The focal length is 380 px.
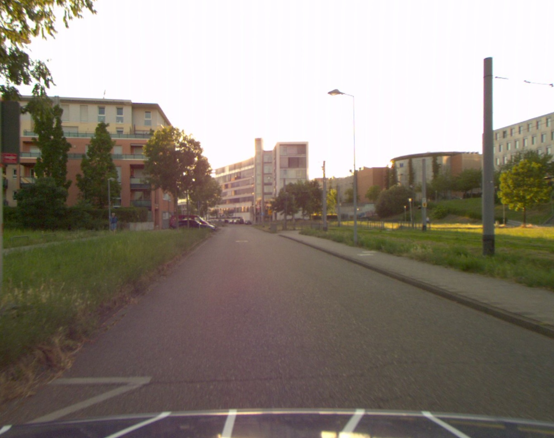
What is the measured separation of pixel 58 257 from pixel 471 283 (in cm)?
1054

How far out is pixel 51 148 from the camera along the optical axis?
35.3 m

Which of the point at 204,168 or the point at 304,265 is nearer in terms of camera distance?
the point at 304,265

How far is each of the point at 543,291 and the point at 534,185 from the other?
5437 centimetres

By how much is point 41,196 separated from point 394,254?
28.0m

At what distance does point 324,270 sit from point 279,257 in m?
3.58

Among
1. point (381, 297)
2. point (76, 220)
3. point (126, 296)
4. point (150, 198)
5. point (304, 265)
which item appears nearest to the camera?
point (126, 296)

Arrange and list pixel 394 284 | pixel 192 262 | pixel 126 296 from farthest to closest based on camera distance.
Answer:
pixel 192 262
pixel 394 284
pixel 126 296

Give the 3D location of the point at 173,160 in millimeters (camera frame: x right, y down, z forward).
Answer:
(-7934, -4306, 27236)

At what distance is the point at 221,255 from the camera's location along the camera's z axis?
1610 cm

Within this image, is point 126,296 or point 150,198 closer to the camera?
point 126,296

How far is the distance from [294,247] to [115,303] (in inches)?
597

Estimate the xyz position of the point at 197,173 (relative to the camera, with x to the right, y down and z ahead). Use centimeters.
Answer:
(-638, -350, 2845)

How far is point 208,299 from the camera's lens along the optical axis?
7.54 m

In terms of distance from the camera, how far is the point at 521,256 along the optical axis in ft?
42.9

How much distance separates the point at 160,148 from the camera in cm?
2715

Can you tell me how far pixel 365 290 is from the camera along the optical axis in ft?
28.8

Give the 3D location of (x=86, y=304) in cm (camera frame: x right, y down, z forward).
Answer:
(-295, 130, 543)

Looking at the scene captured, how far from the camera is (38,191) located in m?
29.2

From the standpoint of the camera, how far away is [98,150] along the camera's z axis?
124 ft

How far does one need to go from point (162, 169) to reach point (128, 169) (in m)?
21.1

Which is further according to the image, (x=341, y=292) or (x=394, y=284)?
(x=394, y=284)

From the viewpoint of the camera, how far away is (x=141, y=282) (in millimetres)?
8485
